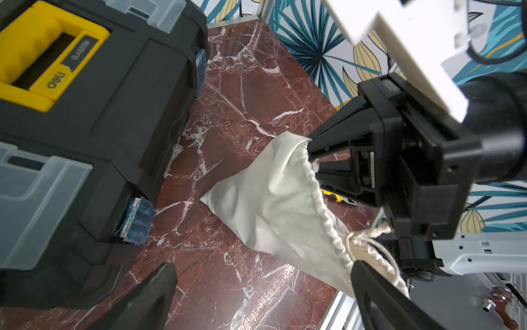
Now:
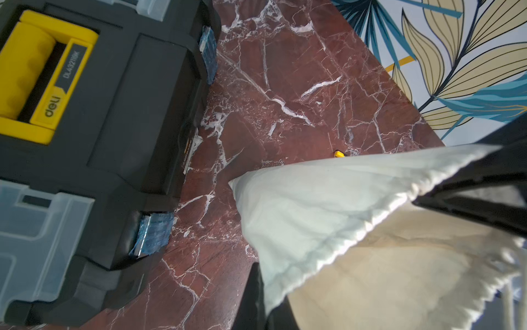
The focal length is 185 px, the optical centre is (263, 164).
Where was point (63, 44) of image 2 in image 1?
[70, 35]
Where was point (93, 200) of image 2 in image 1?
[91, 167]
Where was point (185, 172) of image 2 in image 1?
[165, 177]
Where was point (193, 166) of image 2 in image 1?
[172, 172]
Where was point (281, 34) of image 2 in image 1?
[255, 71]
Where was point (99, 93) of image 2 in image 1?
[107, 76]
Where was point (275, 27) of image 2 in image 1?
[250, 66]
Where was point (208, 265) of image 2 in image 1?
[184, 275]
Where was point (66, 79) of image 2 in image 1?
[74, 60]
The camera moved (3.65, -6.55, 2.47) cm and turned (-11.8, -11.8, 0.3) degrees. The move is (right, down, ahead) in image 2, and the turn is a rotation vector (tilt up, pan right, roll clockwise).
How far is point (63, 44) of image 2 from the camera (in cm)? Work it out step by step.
In image 1: (70, 35)
Lens distortion: small, but non-square pixels can throw off triangulation
Depth ~ 20.5 cm
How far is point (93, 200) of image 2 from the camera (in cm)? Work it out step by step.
In image 1: (91, 167)
Lens distortion: small
With the camera's turn undone = (91, 167) rotated by (11.8, 11.8, -0.3) degrees = (149, 131)
Shift in y = 131 - 200 = -69 px
Pixels from centre = 131 - 164 = -33 px
Depth = (focal length * move down - pixels from centre * move ahead) / shift = (185 * (-6.55) - (-33) * 2.47) / (-69) = (-1211.75 - (-81.51)) / (-69) = -1130.24 / (-69) = 16.4 cm
